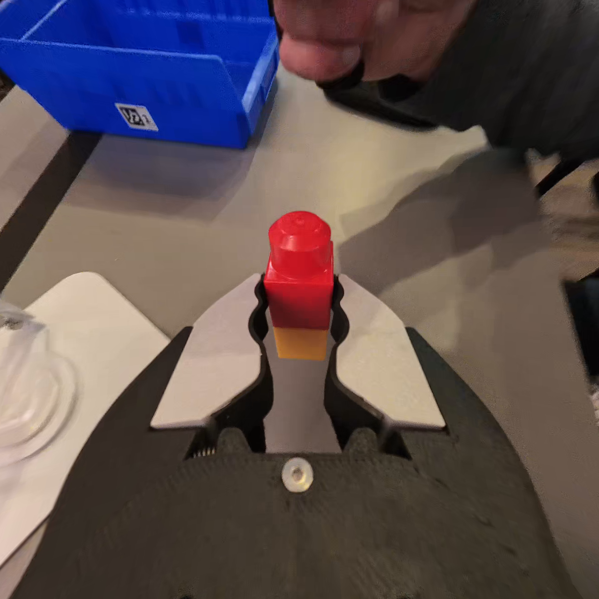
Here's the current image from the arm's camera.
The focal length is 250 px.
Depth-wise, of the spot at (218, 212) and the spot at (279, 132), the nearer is the spot at (218, 212).
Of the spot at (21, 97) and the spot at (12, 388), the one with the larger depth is the spot at (21, 97).
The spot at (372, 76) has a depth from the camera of 172mm.
